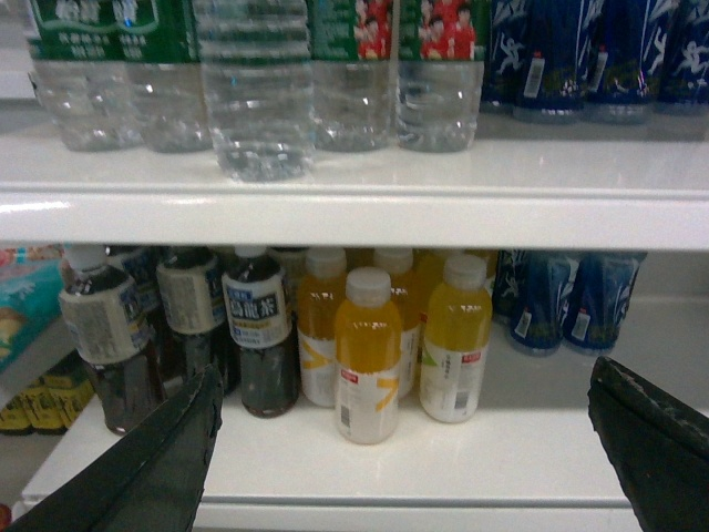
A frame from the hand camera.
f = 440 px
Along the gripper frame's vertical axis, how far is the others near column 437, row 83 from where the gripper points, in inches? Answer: In the end effector's frame, the vertical correction needed to align with the others near column 437, row 83 is 1.2in up.
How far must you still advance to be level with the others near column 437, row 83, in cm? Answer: Estimated 26.3cm.
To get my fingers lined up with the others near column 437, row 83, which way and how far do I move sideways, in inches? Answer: Roughly 1.5in to the right for the others near column 437, row 83.
